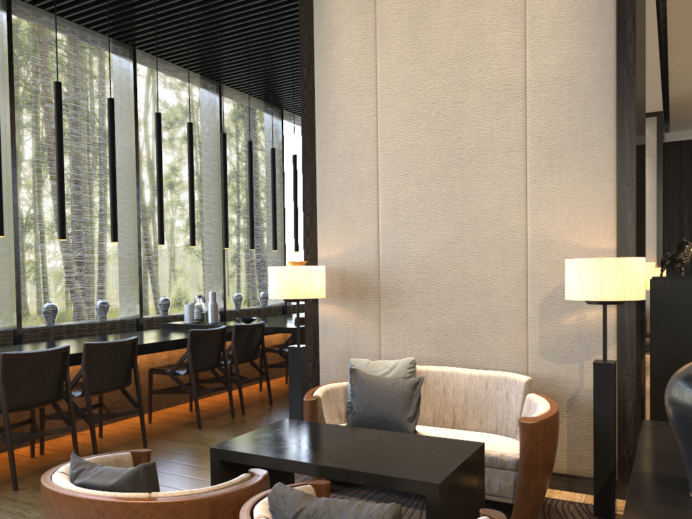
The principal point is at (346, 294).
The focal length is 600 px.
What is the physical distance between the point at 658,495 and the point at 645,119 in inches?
122

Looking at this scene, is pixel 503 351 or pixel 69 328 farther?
pixel 69 328

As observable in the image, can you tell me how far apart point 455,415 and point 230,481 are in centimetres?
182

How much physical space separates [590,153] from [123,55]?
5.65 meters

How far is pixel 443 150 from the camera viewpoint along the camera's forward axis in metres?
3.73

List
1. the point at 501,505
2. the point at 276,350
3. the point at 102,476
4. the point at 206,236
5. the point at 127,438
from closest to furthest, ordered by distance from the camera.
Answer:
1. the point at 102,476
2. the point at 501,505
3. the point at 127,438
4. the point at 276,350
5. the point at 206,236

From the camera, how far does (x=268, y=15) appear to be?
20.1ft

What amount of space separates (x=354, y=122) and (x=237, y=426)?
2662mm

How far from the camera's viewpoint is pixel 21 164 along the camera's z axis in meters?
5.81

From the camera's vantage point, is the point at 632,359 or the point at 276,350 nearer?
the point at 632,359

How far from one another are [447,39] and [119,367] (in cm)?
317

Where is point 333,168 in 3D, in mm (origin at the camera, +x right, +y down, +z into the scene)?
(-86, -867, 4108)

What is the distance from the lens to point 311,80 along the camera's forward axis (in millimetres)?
4171

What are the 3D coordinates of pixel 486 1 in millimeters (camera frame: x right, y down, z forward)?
(839, -1751, 3564)

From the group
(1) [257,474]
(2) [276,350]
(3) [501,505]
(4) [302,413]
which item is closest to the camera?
(1) [257,474]

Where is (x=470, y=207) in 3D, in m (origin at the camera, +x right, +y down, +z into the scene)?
(0.76, -0.54, 3.66)

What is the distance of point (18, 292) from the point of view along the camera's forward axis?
225 inches

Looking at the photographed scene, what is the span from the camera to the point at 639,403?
3.56 meters

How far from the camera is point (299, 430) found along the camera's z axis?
2.84 m

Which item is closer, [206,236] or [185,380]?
[185,380]

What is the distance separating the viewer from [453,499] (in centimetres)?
222

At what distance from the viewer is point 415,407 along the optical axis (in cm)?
334

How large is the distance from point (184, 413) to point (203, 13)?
13.2 feet
